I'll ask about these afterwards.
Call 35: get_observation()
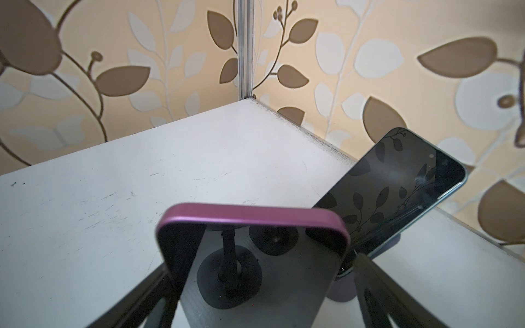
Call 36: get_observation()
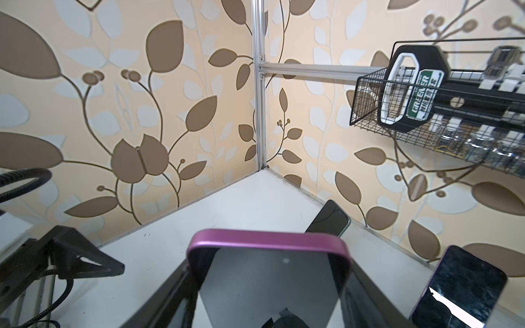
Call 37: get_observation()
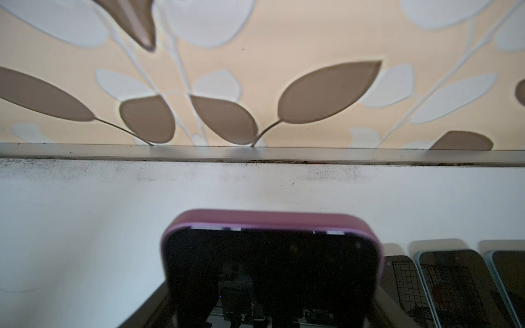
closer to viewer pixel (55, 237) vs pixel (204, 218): pixel (204, 218)
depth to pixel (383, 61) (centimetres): 17.2
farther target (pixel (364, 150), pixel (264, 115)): pixel (364, 150)
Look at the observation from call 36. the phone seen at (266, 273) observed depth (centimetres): 8.2
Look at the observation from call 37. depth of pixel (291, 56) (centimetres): 16.9
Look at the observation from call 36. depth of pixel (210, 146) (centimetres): 73.4
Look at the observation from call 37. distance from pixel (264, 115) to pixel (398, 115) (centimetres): 16.7
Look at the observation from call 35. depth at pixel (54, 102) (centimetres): 35.5
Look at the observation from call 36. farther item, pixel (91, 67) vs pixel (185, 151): pixel (185, 151)
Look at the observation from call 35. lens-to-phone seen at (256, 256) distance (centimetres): 7.2
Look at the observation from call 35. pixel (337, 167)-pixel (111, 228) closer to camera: pixel (111, 228)
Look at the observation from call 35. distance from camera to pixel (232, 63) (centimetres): 57.9
